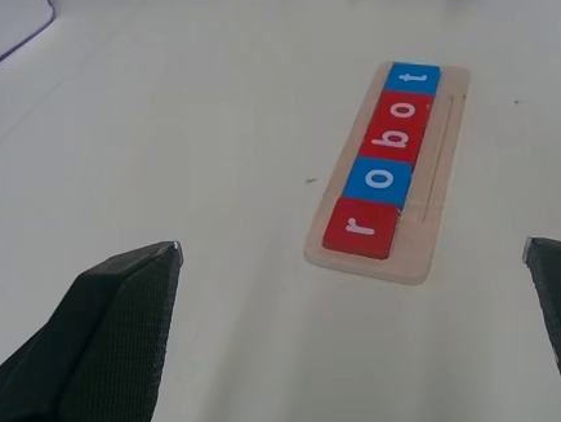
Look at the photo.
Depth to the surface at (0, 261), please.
The surface at (0, 261) sits about 27 cm away.
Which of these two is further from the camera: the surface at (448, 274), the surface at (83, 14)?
The surface at (83, 14), by depth.
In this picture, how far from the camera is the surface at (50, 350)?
Estimated at 7 cm.
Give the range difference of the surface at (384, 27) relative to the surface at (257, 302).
The surface at (384, 27) is farther by 13 cm.
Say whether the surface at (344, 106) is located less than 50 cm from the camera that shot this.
Yes
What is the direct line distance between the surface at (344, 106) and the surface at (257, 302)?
Close to 14 cm.
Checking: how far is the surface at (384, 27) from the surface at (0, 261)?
They're about 29 cm apart.
